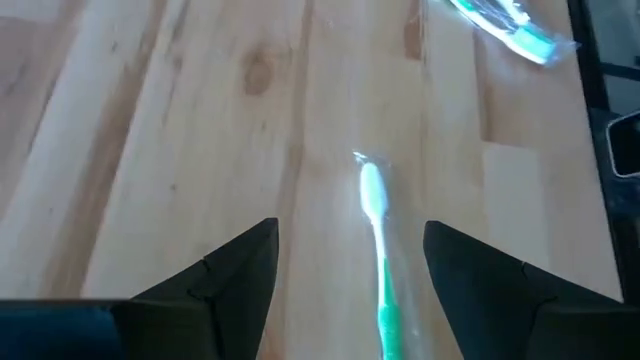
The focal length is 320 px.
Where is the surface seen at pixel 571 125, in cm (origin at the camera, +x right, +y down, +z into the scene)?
(18.9, -4.3, 24.3)

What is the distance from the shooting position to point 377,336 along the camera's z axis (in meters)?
0.173

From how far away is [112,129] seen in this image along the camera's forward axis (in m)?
0.179

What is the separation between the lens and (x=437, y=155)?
21.3 cm

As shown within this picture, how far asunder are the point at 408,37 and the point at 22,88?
244 mm

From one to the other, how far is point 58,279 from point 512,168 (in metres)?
0.273

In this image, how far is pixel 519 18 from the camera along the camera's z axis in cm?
25.3

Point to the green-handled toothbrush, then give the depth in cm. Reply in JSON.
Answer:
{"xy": [379, 262], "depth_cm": 18.3}

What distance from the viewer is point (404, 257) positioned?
189 millimetres

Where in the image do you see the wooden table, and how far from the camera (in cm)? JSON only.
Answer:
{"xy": [151, 131], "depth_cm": 18.3}

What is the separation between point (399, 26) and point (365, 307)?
0.198m

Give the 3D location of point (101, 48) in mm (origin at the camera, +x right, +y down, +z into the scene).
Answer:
(-132, -80, 192)

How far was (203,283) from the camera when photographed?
0.064 meters

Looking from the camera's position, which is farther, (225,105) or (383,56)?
(383,56)

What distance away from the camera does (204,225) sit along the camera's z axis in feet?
0.569

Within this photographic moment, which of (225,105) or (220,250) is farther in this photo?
(225,105)

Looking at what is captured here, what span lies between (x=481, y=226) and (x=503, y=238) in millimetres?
16

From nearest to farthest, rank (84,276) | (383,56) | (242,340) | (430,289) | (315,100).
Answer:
1. (242,340)
2. (84,276)
3. (430,289)
4. (315,100)
5. (383,56)

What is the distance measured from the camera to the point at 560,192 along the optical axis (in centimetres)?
22.3
